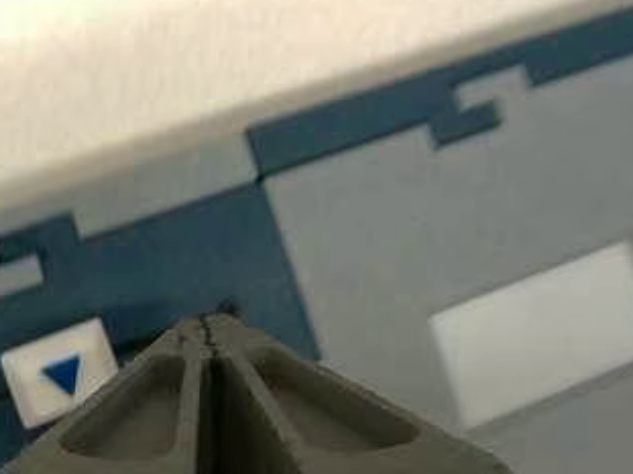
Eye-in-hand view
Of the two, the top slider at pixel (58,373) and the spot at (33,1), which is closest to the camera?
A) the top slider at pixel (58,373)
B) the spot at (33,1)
A) the top slider at pixel (58,373)
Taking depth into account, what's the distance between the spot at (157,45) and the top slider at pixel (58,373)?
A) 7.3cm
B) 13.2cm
B) 13.2cm
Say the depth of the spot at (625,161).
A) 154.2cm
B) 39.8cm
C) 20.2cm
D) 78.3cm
C) 20.2cm
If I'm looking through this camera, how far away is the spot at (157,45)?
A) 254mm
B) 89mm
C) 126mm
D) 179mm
A) 254mm
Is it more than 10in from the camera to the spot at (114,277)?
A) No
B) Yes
A) No
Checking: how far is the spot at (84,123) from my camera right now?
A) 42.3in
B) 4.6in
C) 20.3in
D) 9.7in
D) 9.7in
